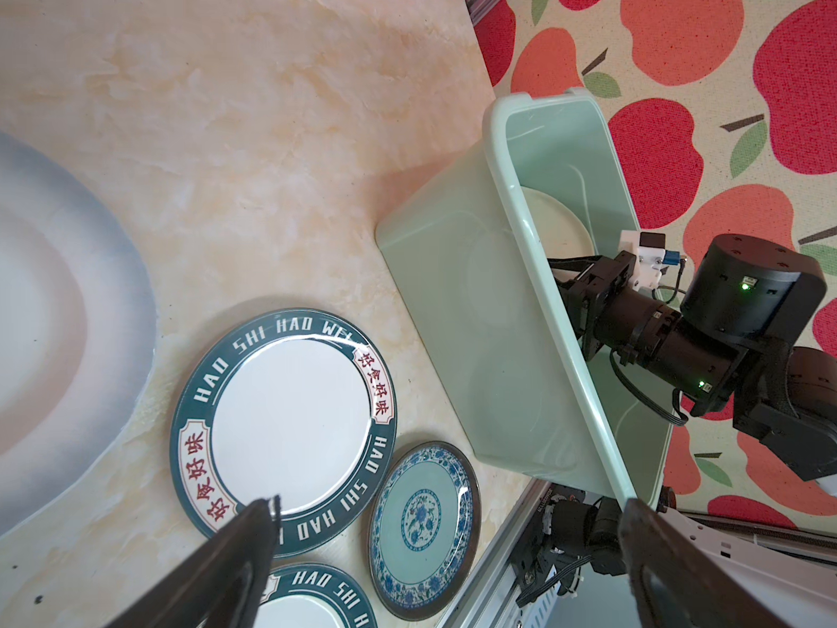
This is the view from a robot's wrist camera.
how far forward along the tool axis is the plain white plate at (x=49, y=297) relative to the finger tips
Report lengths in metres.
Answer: 0.137
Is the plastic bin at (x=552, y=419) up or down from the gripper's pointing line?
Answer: down
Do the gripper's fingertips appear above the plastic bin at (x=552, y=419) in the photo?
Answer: no
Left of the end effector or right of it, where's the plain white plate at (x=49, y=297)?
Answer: left
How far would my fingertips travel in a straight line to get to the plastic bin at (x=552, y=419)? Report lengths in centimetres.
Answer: 25.0
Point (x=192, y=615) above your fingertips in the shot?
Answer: no
